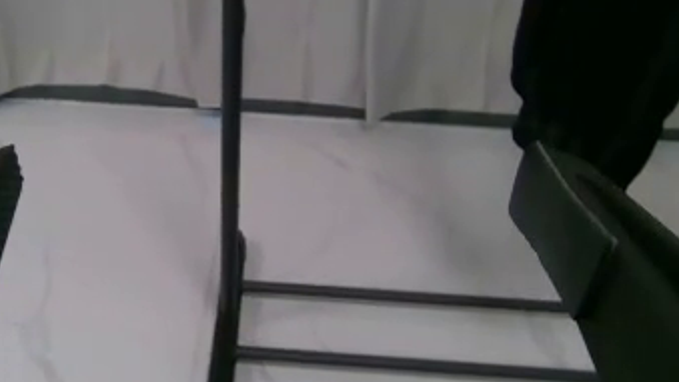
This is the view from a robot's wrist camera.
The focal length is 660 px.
(1) What depth does the camera see the point at (427, 121) at? Round it.
Solution: about 1.7 metres
(2) Depth to the point at (509, 349), please. Round it.
Solution: about 1.1 metres
(3) Need depth of the point at (1, 11) from the camera. Round it.
Solution: about 1.4 metres
